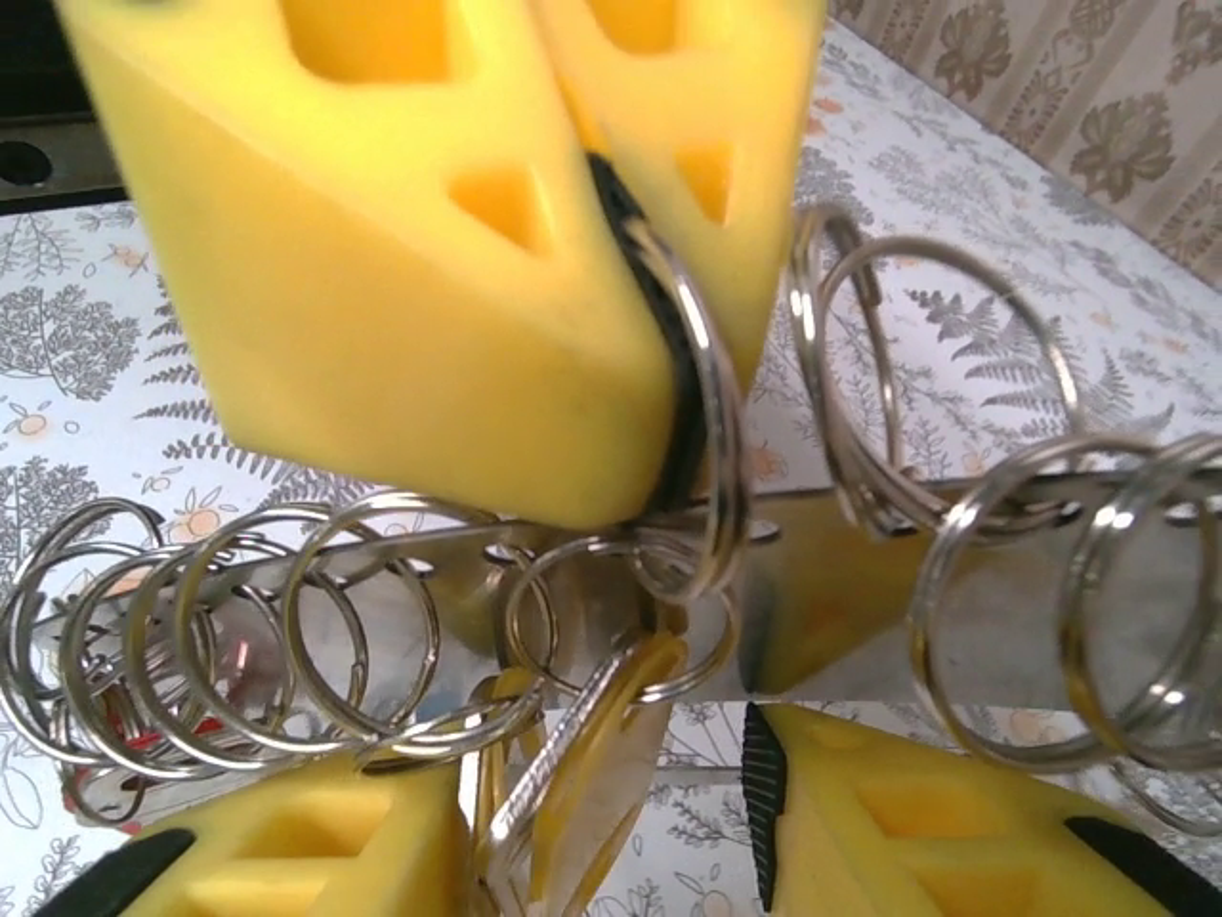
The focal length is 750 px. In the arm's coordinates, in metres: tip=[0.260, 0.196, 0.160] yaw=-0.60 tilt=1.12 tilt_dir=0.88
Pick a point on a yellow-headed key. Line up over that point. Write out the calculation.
Yellow-headed key: pixel (600, 736)
Spot straight below the gripper: (626, 742)
Offset right in the image ≈ -0.006 m
Offset up in the image ≈ -0.003 m
Image right, in the arm's axes = (cos(yaw), sin(yaw)) = (cos(-0.60), sin(-0.60)) = (0.825, -0.565)
Image up, in the arm's axes = (-sin(yaw), cos(yaw)) = (0.565, 0.825)
Move = offset right × image right + offset up × image up = -0.006 × (0.825, -0.565) + (-0.003) × (0.565, 0.825) = (-0.007, 0.001) m
Goal = tip + move = (0.260, 0.196) + (-0.007, 0.001) = (0.253, 0.197) m
Length of the move = √((-0.007)² + 0.001²) = 0.007 m
Lined up before moving (within 0.02 m)? 0.007 < 0.02, so yes
